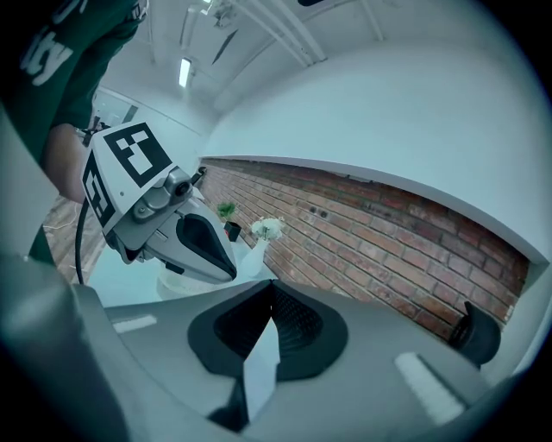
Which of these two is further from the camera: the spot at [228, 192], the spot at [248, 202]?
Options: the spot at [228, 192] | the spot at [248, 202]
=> the spot at [228, 192]
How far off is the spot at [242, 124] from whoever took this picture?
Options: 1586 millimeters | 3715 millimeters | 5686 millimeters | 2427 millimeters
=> 1586 millimeters
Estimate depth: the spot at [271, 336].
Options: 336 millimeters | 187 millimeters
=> 336 millimeters
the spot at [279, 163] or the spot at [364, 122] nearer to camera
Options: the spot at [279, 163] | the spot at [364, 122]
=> the spot at [364, 122]
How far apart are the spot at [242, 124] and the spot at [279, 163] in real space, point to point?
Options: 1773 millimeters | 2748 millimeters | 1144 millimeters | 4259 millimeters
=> 1144 millimeters
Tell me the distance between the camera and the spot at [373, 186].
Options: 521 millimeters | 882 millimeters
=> 521 millimeters
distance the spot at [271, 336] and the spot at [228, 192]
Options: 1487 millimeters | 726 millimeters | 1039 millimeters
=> 1487 millimeters
